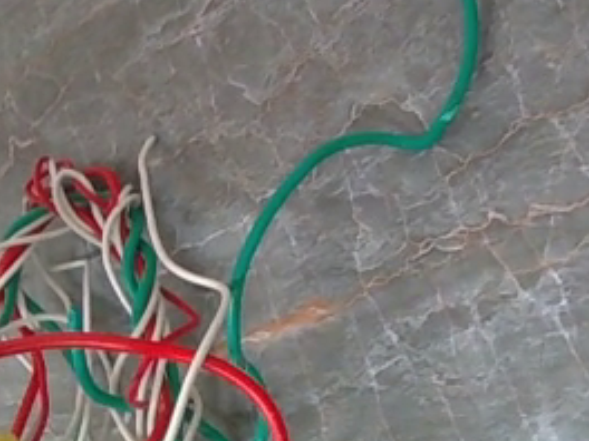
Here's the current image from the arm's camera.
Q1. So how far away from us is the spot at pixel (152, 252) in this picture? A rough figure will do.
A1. roughly 25 centimetres

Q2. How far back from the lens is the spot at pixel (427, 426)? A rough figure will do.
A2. roughly 20 centimetres

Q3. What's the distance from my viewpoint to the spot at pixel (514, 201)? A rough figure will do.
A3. roughly 18 centimetres

